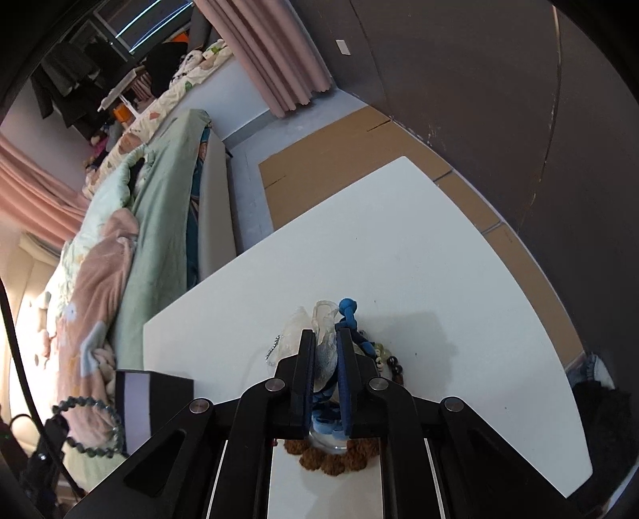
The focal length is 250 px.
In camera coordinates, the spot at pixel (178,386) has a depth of 8.1 inches.
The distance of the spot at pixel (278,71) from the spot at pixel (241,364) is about 58.0 inches.
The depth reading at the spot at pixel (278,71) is 40.0 inches.
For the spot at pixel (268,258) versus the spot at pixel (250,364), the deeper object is the spot at pixel (268,258).
